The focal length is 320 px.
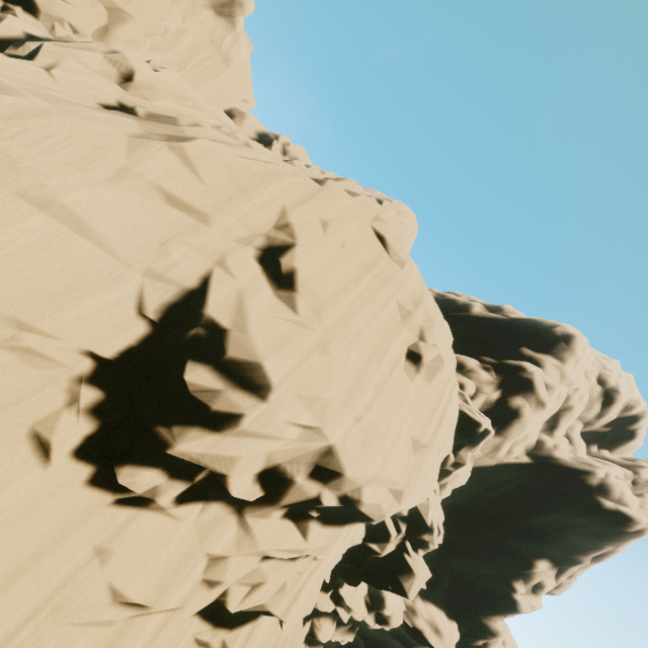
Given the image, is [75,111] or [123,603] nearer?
[75,111]

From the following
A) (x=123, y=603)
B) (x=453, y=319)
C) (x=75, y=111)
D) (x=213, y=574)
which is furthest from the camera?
(x=453, y=319)

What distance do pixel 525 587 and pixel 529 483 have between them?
449 inches

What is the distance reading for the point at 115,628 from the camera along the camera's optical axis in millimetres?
6340

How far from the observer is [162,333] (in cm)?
739

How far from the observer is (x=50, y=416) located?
6172 mm

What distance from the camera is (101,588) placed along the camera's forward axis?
20.1 feet

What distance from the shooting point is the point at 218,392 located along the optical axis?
22.5 ft

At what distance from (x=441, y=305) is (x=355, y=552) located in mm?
20867

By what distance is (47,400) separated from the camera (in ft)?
20.3

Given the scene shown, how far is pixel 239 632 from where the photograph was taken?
30.2 ft

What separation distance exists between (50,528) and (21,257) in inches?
190

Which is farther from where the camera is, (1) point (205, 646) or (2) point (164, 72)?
(2) point (164, 72)

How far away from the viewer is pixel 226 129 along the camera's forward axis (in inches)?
539

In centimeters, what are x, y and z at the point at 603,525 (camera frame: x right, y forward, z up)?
(2298, 2659, -1658)

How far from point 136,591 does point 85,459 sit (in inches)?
110

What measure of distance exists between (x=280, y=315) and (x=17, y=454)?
18.5ft

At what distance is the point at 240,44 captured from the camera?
28.7 m

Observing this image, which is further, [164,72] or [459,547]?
[459,547]

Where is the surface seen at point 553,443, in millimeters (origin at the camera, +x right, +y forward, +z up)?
(19034, 26891, -9958)

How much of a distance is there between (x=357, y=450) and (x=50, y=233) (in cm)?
786

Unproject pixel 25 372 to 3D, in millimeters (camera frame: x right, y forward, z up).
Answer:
(-5572, 6055, -899)

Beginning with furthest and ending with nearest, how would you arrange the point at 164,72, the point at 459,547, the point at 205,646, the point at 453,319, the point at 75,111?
the point at 459,547
the point at 453,319
the point at 164,72
the point at 205,646
the point at 75,111
